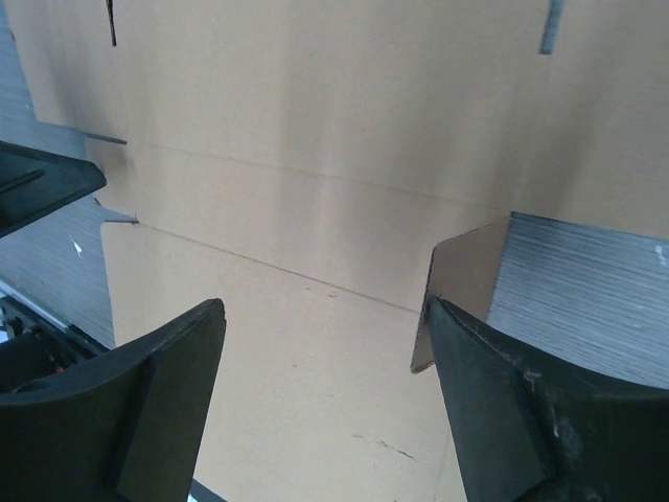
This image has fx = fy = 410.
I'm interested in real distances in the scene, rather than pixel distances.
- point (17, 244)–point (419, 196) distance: 460 millimeters
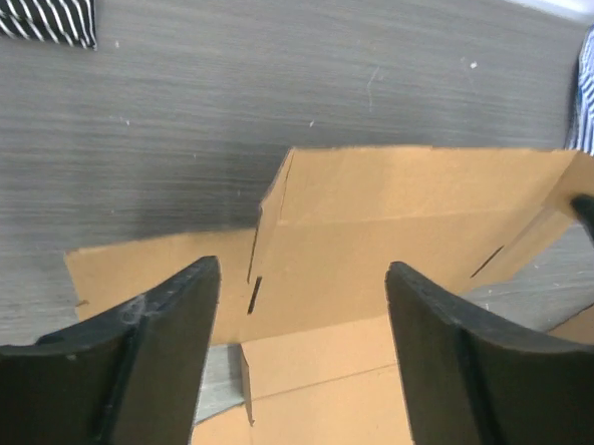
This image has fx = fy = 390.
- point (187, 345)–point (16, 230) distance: 297 millimeters
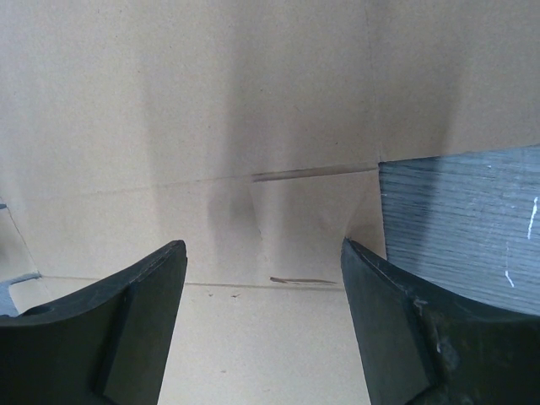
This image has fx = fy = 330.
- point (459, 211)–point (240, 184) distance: 95 millimeters
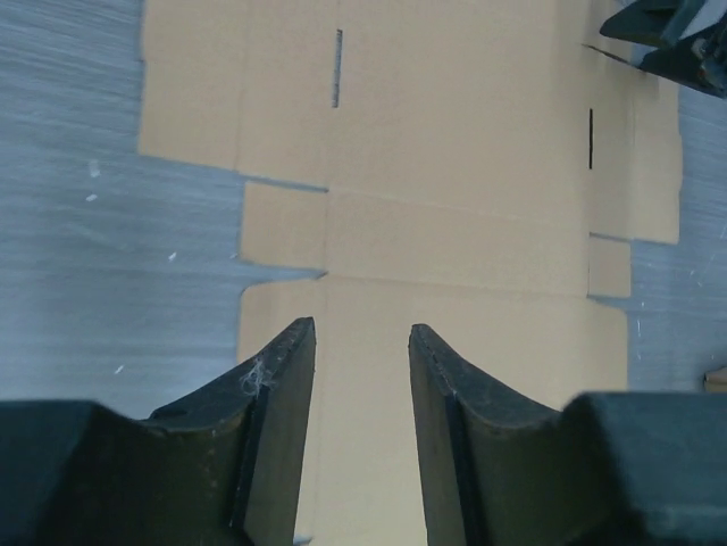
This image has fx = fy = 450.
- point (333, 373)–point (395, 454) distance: 78 millimeters
